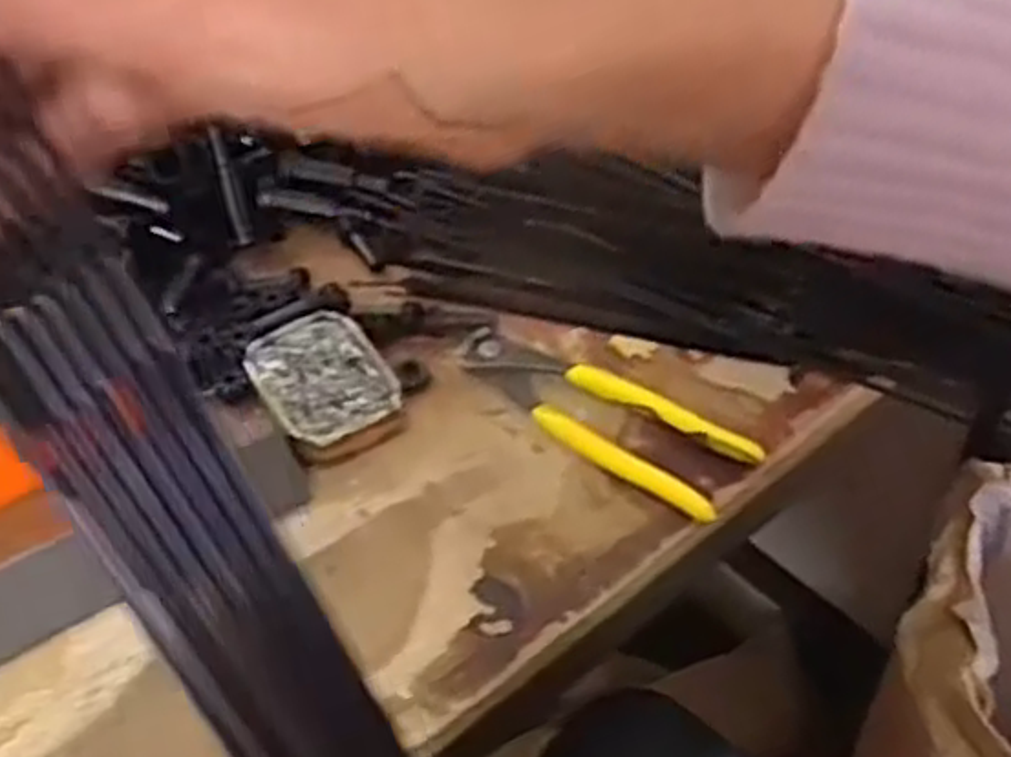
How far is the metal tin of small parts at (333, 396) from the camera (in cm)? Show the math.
Edges: (292, 320), (361, 450)
Real size parallel to the image plane ≈ 7.6 cm
Size in the image = √((361 − 292)² + (450 − 320)²) = 147 px
Focal length ≈ 1130 px
Depth = focal length × real size ÷ size in the image = 1130 × 7.6 ÷ 147 = 58.4 cm
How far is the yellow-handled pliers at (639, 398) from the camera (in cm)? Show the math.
Edges: (478, 328), (755, 466)
Real size parallel to the image plane ≈ 15.6 cm
Size in the image = √((755 − 478)² + (466 − 328)²) = 309 px
Depth = focal length × real size ÷ size in the image = 1130 × 15.6 ÷ 309 = 57.0 cm
